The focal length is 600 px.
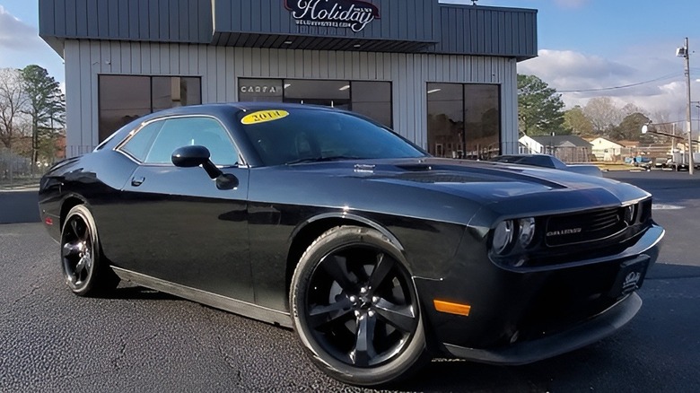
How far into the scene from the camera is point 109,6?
46.2 ft

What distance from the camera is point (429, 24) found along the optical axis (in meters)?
15.1

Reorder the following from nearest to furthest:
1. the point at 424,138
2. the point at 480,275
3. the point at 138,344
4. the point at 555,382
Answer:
the point at 480,275, the point at 555,382, the point at 138,344, the point at 424,138

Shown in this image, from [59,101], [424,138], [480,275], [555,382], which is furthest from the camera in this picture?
[59,101]

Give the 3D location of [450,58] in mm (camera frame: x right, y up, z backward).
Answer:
(2821, 3883, -17031)

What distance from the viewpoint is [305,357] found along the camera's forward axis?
3215 millimetres

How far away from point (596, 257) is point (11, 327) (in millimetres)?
3501

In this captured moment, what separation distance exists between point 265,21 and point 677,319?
11.8m

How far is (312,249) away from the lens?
9.54 feet

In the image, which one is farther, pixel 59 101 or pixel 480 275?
pixel 59 101

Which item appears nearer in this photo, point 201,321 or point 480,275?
point 480,275

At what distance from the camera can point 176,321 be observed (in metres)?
3.90

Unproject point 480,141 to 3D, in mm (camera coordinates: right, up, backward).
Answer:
(3856, 1630, -17844)

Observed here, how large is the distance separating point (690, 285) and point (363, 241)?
141 inches

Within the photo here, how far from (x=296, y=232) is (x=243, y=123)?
3.23ft

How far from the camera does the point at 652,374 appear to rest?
3.00 m

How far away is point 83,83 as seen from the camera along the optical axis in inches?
567

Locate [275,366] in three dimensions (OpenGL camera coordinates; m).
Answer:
(-0.38, -0.87, -3.10)

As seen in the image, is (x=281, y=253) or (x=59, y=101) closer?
(x=281, y=253)

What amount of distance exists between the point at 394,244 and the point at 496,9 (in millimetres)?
15703

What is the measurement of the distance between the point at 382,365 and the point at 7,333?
8.11 ft

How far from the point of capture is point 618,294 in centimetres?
283

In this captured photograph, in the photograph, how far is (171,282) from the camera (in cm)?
381
